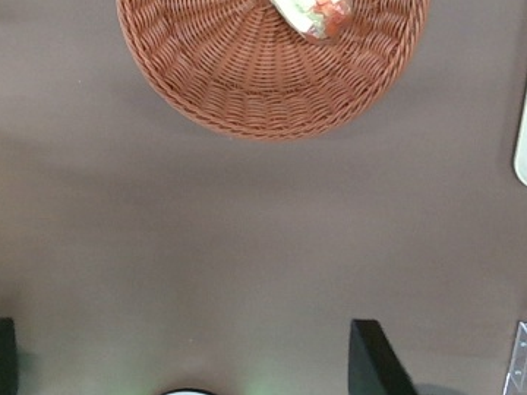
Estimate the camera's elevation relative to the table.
About 60.0 centimetres

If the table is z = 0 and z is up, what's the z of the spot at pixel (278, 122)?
About 4.1 centimetres

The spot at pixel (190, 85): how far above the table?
About 3.2 centimetres

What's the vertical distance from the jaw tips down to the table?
About 46.5 centimetres

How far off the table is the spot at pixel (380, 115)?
About 0.0 centimetres

